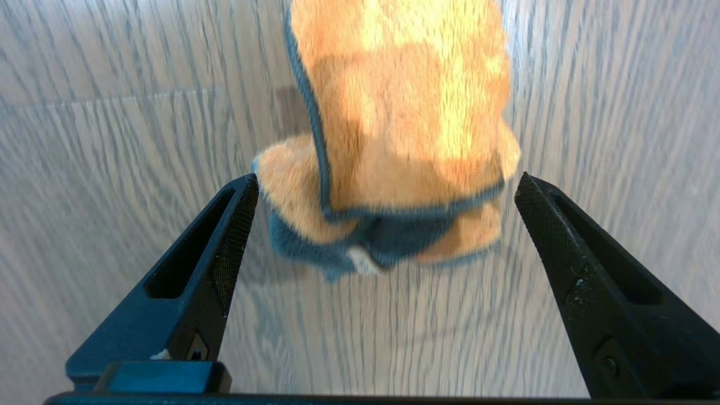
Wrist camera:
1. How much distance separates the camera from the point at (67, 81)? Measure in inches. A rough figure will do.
~7 inches
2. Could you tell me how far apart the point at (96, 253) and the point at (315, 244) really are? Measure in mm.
~141 millimetres
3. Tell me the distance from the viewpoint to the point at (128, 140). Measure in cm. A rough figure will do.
~18 centimetres
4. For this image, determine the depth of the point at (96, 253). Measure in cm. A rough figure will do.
~21 centimetres
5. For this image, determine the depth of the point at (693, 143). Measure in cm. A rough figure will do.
~20 centimetres
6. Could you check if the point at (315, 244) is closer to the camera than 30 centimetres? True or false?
true
